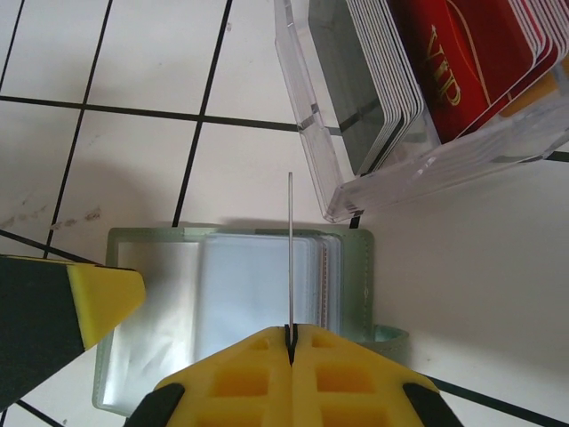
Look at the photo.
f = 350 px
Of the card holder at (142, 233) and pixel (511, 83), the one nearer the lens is pixel (511, 83).
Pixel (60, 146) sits twenty-four centimetres from the camera.
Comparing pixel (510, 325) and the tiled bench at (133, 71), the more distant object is the tiled bench at (133, 71).
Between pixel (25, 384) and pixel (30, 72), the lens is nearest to pixel (25, 384).
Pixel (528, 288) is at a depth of fourteen centimetres.
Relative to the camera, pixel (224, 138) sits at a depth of twenty centimetres.
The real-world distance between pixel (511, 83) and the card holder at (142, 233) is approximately nineteen centimetres.
